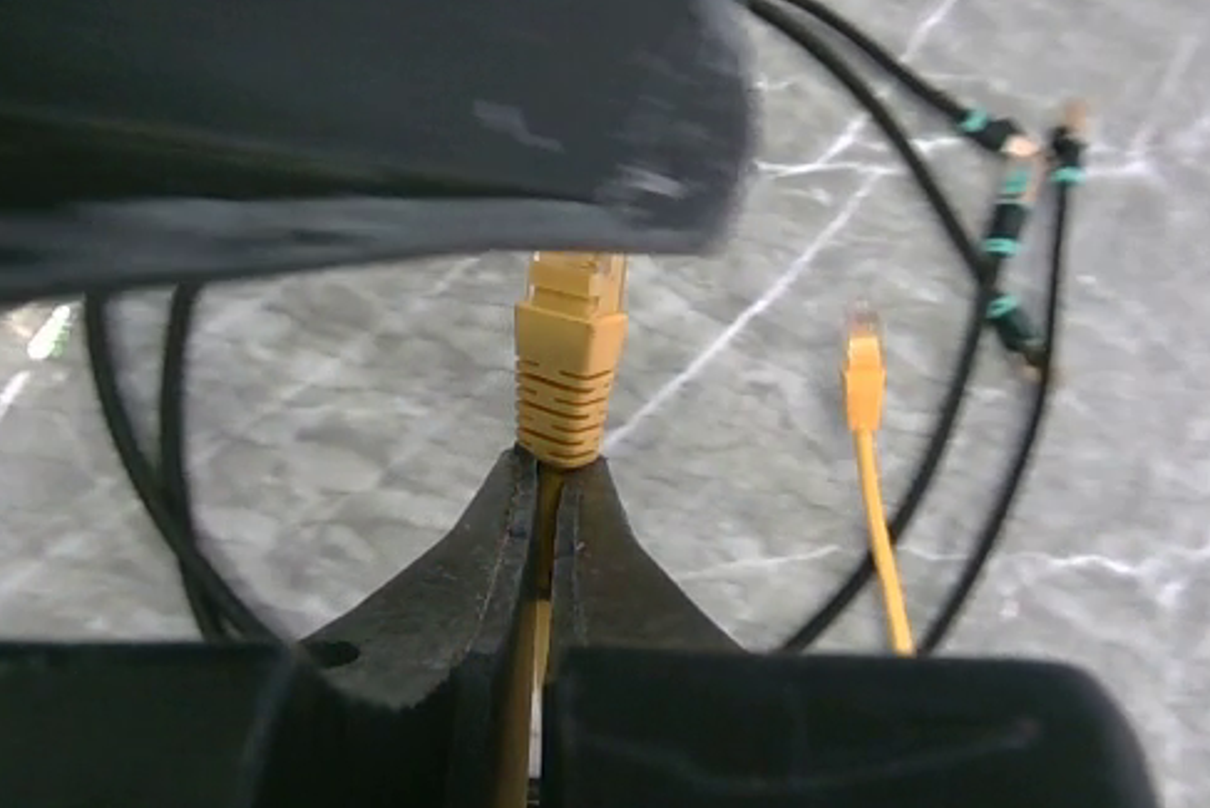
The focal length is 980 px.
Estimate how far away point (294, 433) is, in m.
0.287
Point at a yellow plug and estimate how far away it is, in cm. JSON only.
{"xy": [572, 324], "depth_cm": 13.0}
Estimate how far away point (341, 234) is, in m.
0.058
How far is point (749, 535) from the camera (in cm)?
33.9
